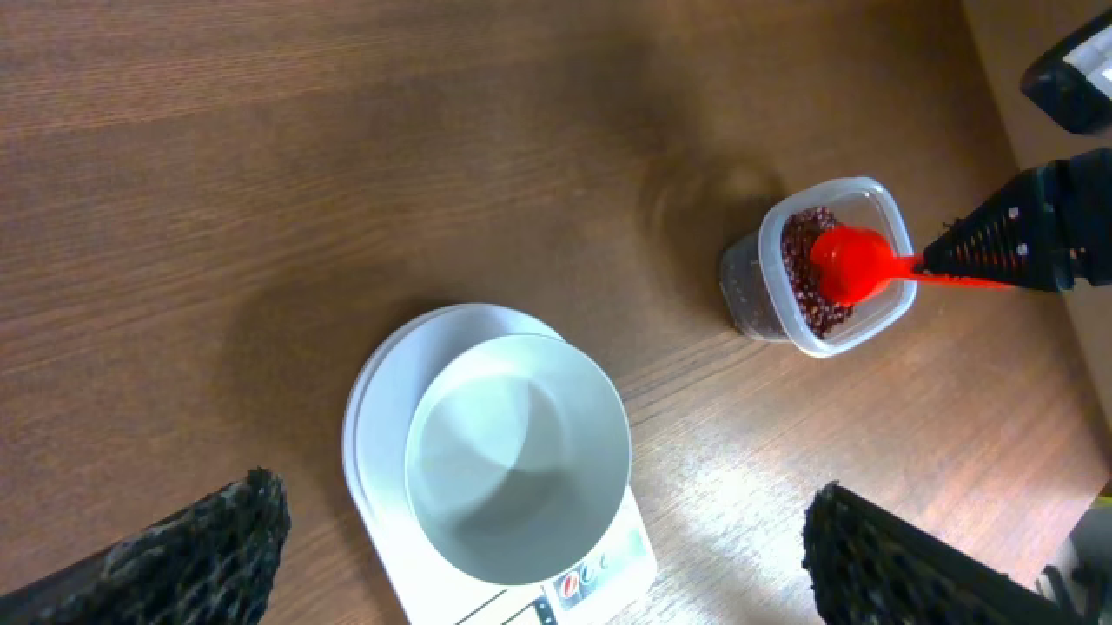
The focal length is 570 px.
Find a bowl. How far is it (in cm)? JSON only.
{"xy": [518, 450], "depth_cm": 31.9}
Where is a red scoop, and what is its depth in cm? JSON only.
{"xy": [855, 259], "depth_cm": 41.8}
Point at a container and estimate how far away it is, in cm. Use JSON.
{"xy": [859, 200], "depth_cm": 46.5}
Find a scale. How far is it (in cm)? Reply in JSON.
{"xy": [445, 598], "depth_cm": 30.6}
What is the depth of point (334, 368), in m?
0.319
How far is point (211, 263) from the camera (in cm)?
29.9
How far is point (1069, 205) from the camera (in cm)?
28.8
